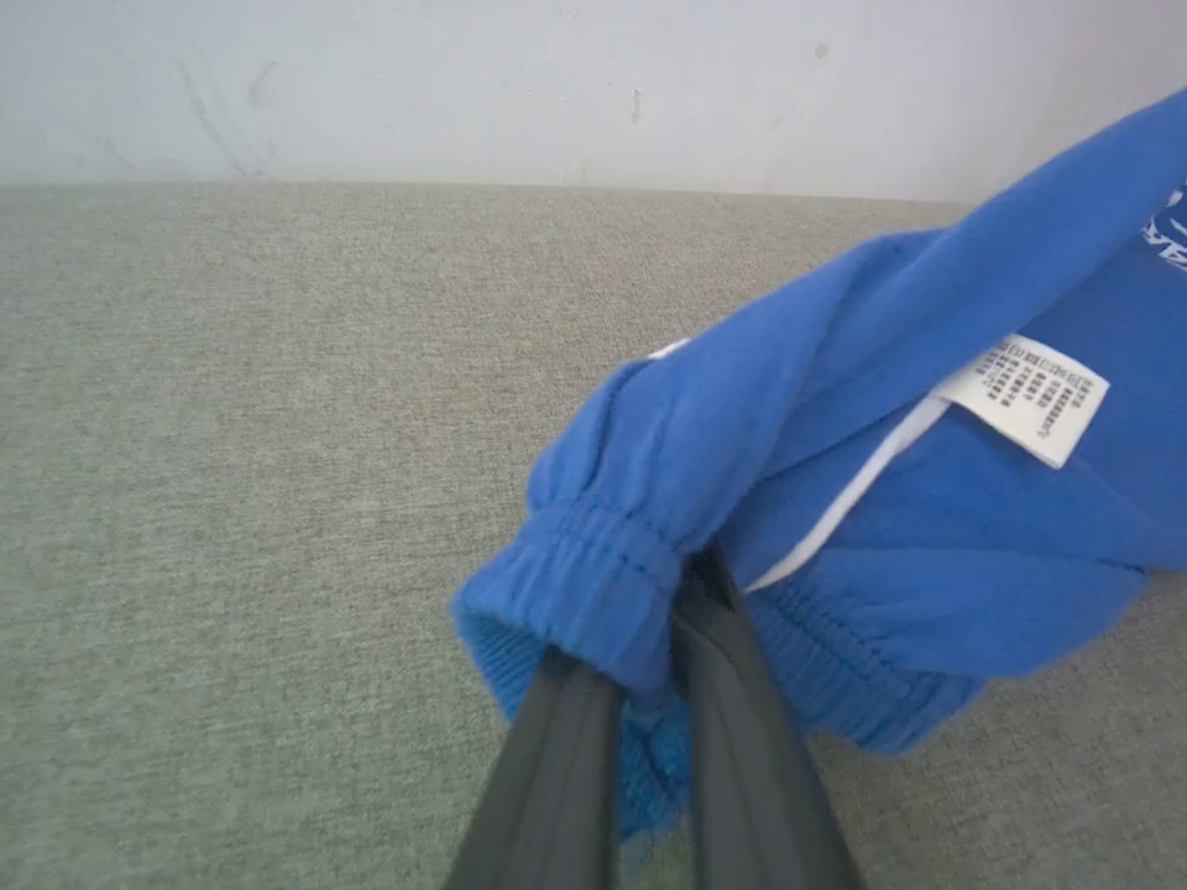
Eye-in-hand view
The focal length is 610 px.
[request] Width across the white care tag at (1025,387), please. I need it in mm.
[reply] 24 mm
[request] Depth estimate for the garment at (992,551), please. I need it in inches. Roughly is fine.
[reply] 4 in
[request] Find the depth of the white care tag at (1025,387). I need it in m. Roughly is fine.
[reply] 0.12 m
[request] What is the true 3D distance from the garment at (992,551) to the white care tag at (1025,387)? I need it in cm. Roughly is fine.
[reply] 3 cm
